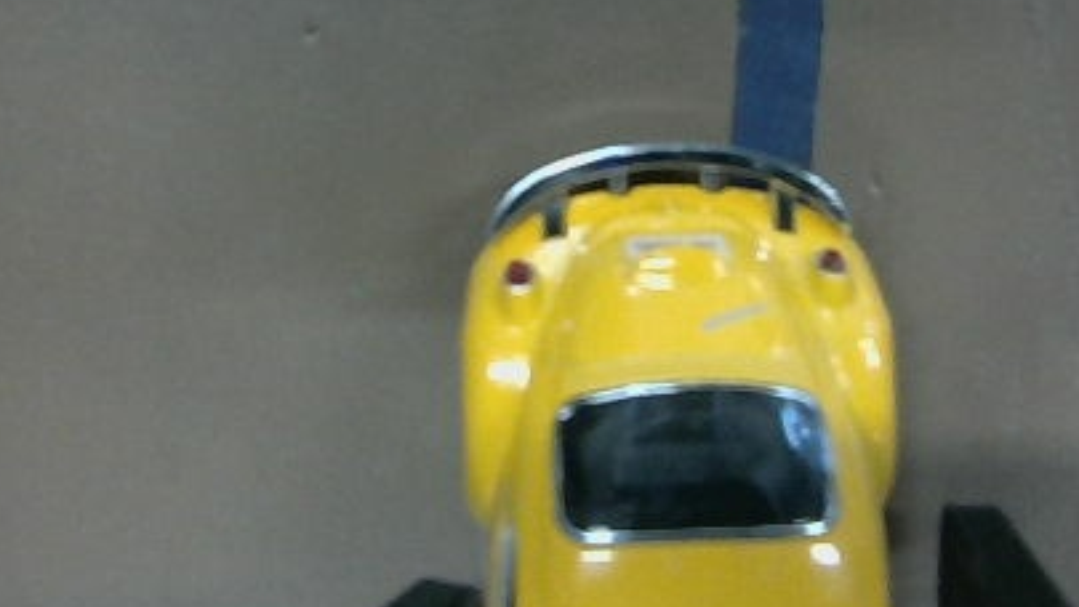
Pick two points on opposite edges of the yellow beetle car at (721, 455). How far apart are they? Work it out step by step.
Physical span: about 4.4 cm
Endpoints: (467, 455), (893, 455)
Span in pixels = 893 - 467 = 426 px
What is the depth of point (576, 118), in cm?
14.8
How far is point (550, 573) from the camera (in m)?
0.112
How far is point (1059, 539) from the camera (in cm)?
15.7
